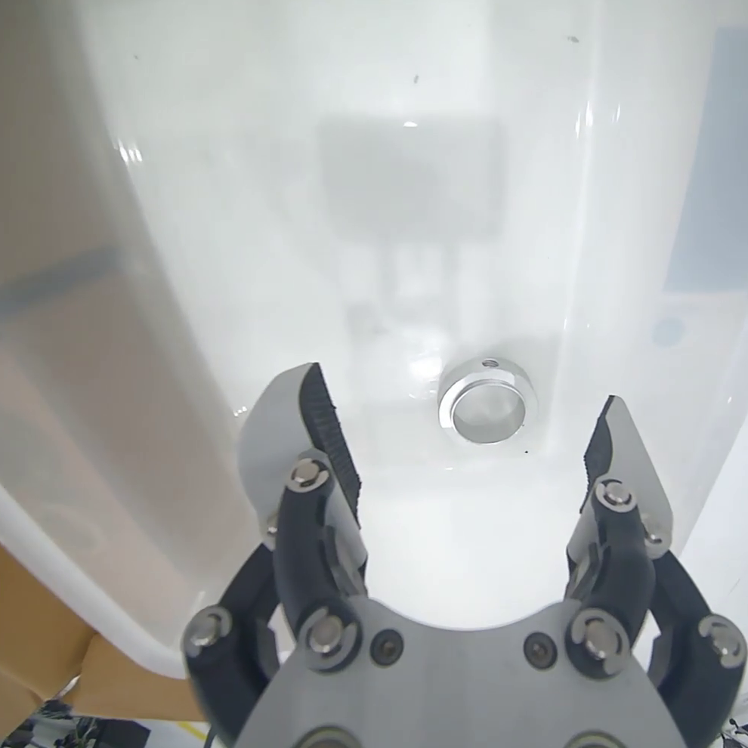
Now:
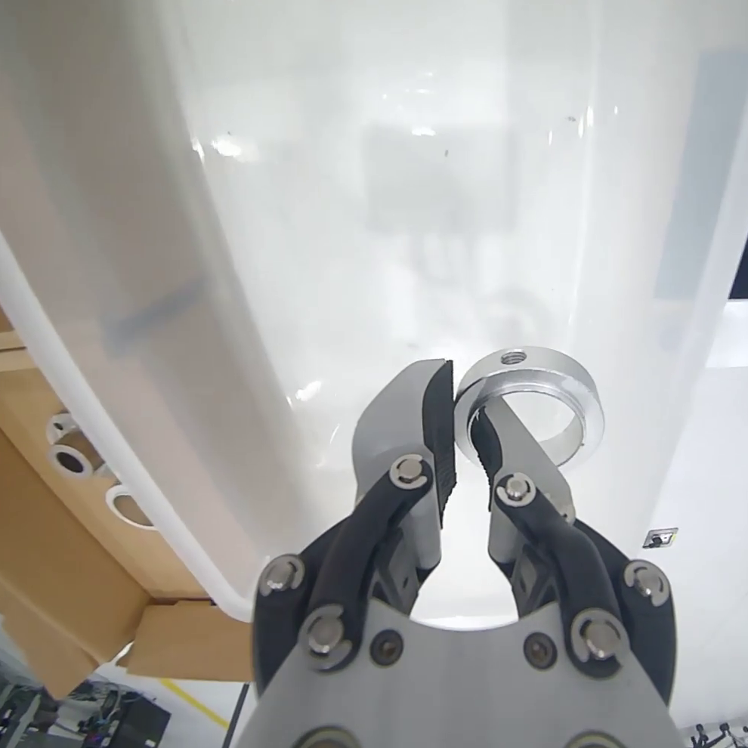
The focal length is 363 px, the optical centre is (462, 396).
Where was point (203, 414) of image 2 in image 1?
[103, 419]
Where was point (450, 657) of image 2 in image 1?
on the gripper
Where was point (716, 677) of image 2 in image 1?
hidden
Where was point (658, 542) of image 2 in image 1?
hidden
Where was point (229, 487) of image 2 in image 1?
[145, 512]
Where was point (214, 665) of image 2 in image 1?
[166, 704]
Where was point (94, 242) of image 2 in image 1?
out of view
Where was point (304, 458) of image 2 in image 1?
hidden
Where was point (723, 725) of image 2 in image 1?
hidden
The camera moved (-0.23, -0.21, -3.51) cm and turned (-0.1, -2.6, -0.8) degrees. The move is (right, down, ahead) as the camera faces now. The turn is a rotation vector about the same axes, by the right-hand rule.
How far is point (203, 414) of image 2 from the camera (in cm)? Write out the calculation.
Match in image 1: (103, 419)
Lens distortion: too large to triangulate
Depth by eye ~ 15.9 cm
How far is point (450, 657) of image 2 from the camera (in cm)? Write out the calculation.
Match in image 1: it moves with the camera, so can't triangulate
Depth by eye ~ 5.7 cm
